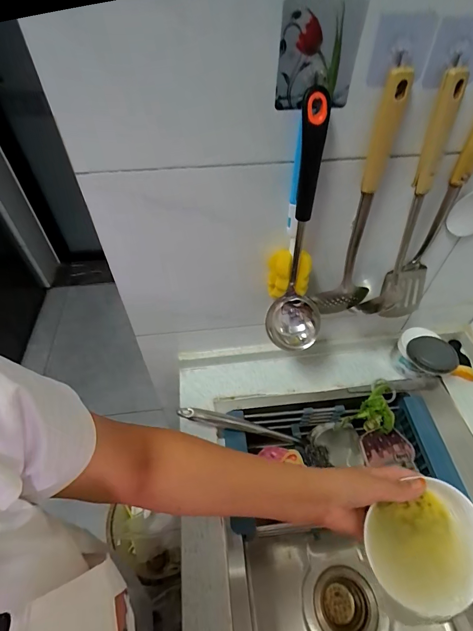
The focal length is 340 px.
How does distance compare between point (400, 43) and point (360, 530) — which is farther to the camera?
point (360, 530)

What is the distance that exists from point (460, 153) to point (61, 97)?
1.422ft

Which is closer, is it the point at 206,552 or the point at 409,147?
the point at 409,147

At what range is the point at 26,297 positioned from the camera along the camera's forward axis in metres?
1.787

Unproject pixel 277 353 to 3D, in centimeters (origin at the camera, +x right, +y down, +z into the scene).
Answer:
(8.3, 7.7, 69.4)

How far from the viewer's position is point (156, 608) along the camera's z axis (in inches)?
38.87

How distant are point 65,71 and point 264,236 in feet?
0.937

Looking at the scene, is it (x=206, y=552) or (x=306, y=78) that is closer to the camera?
(x=306, y=78)

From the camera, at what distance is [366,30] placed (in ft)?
0.997

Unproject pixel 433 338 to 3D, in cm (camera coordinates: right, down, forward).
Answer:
(36.8, 4.4, 63.5)

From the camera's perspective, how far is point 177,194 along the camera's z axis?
40.3 centimetres

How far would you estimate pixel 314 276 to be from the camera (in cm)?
59.0

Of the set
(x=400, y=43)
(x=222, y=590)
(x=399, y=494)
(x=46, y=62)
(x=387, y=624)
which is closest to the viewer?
(x=46, y=62)

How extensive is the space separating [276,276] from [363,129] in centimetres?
20.6

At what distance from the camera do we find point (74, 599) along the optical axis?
0.668 ft

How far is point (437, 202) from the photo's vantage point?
456 millimetres

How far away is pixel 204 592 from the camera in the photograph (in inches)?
18.04

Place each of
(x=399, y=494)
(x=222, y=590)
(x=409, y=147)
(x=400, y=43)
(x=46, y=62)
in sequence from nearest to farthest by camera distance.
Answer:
(x=46, y=62) → (x=400, y=43) → (x=399, y=494) → (x=409, y=147) → (x=222, y=590)

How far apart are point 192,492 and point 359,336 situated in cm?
46.9

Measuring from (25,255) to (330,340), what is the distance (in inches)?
63.48

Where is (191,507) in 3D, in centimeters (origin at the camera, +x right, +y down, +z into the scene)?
(-4.7, 20.3, 35.8)

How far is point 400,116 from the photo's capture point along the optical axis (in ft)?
1.166

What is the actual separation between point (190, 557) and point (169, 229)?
457 millimetres
